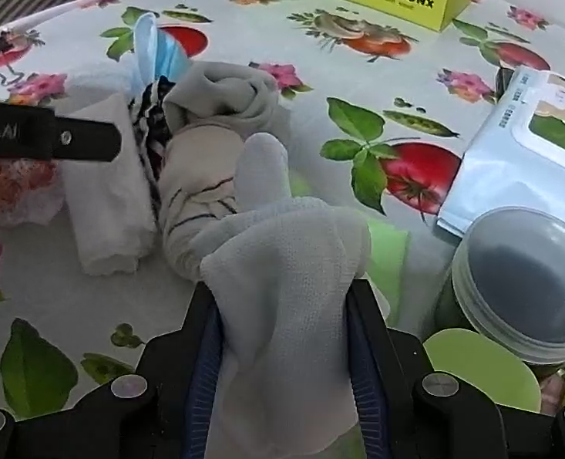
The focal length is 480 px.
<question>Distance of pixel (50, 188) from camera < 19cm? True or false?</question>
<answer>false</answer>
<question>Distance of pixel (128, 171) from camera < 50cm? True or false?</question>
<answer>true</answer>
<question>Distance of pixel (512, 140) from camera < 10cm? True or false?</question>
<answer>false</answer>
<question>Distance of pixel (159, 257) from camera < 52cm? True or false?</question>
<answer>true</answer>
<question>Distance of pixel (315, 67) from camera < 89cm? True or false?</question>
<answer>true</answer>
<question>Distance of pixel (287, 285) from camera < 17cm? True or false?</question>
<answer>true</answer>
